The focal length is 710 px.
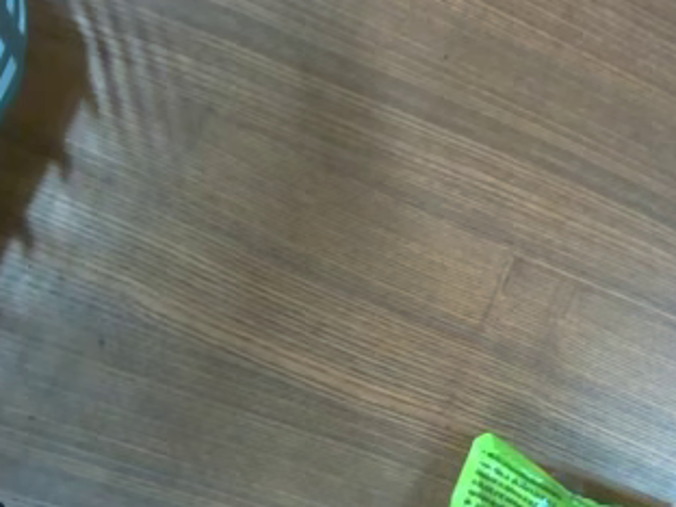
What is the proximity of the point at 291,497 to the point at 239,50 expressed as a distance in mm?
209

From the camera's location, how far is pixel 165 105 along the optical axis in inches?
12.79

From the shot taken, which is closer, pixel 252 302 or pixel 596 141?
pixel 252 302

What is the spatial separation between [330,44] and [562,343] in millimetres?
186

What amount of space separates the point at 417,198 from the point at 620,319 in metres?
0.125

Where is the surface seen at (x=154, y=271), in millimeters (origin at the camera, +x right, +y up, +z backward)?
(-82, -9, -323)

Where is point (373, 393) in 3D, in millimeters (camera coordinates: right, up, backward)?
(18, -68, -337)

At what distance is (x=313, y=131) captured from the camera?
0.334 metres

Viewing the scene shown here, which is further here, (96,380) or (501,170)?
(501,170)

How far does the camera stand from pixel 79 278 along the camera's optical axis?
1.043 feet

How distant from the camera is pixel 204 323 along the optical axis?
12.81 inches

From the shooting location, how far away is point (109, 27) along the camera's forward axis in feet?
1.056

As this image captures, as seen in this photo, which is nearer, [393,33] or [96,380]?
[96,380]

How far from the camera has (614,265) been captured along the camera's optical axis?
356 mm

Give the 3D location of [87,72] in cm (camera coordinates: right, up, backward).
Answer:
(-11.0, 7.9, -32.0)

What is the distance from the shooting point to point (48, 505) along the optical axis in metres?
0.314

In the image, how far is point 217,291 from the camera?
32.6cm

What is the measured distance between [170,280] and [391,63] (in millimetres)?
145

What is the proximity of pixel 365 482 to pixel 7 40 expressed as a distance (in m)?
0.242

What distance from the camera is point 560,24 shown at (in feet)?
1.161

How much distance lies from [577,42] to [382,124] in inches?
4.36
